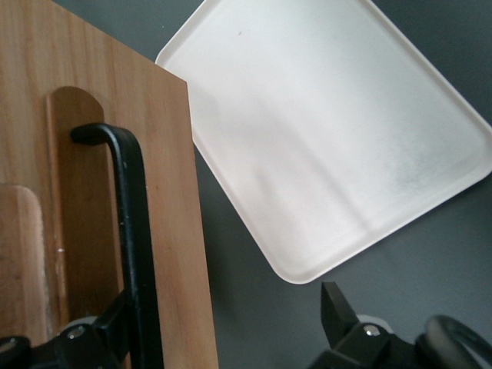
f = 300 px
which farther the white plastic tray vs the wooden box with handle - The white plastic tray
